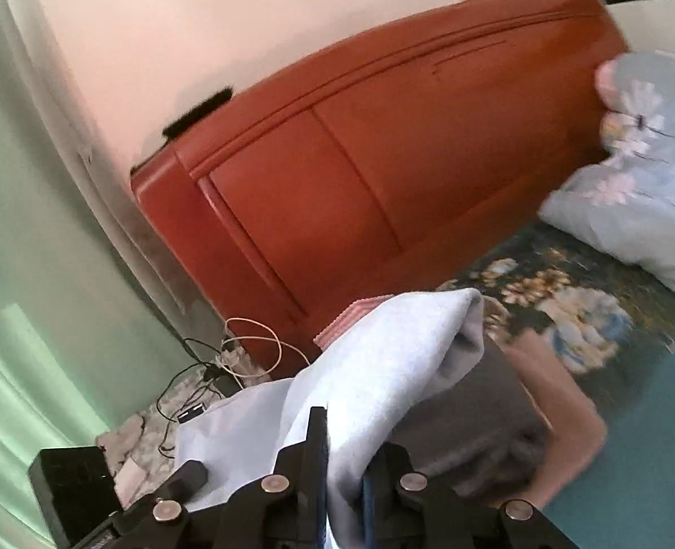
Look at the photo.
Which is closer: the spot at (x=285, y=122), the spot at (x=381, y=297)?
the spot at (x=285, y=122)
140 centimeters — is the red-brown wooden headboard near (x=367, y=165) closer than that to the camera?
yes
Please tell me the depth of the spot at (x=47, y=317) as seen from the camera. Roughly is fine.
about 75 centimeters
Estimate depth: the spot at (x=630, y=285). Roughly is fine.
about 48 centimeters
For this image, determine the depth of the spot at (x=542, y=400). Roughly is fine.
about 31 centimeters
What depth would a depth sensor at the camera report for the spot at (x=431, y=205)? Roughly is fine.
about 77 centimeters
What depth would a depth sensor at the camera report for the spot at (x=292, y=293)? Roughly is fine.
about 76 centimeters
How far does the spot at (x=47, y=317) sit from the red-brown wooden headboard near (x=367, y=165)? Roughly is fine.
about 98 centimeters
